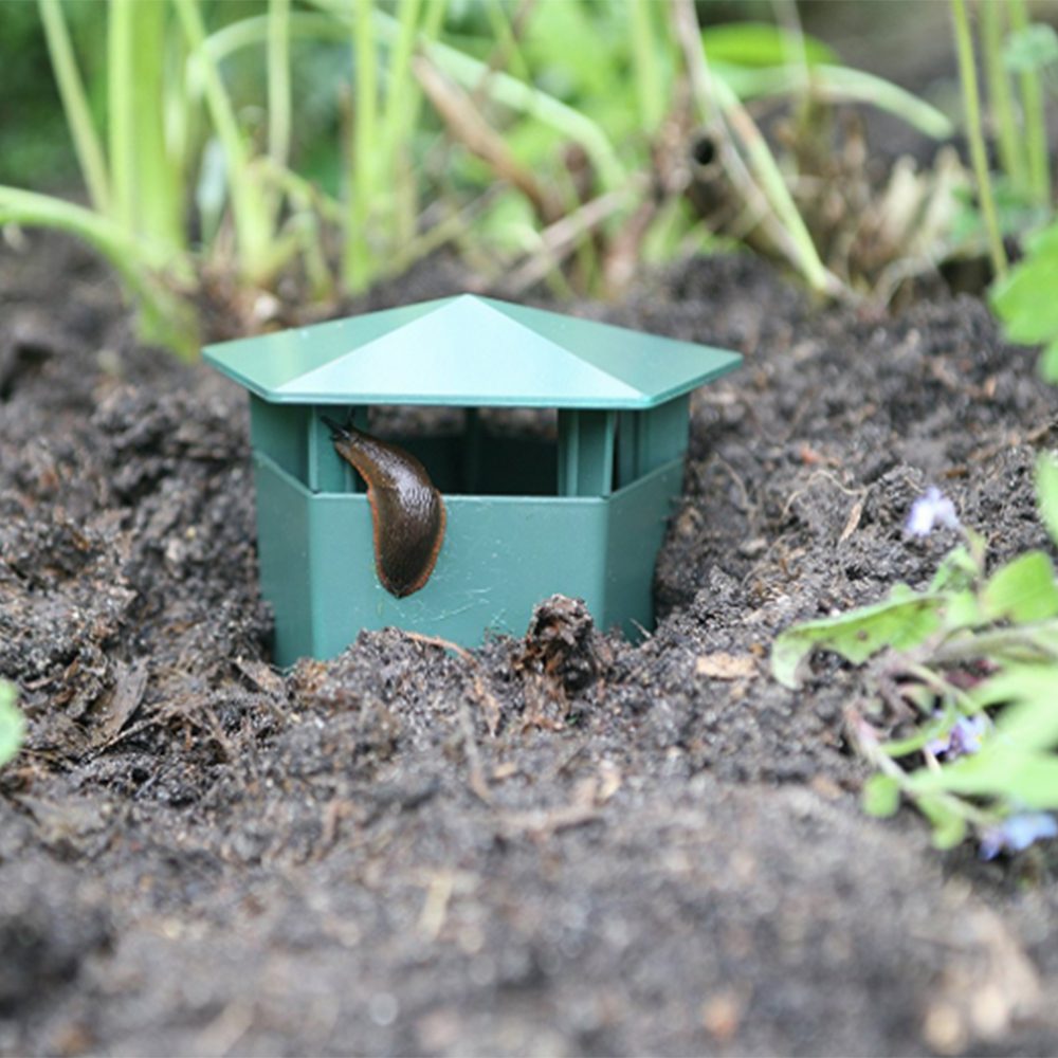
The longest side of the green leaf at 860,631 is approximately 4 cm.
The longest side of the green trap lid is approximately 13 cm.
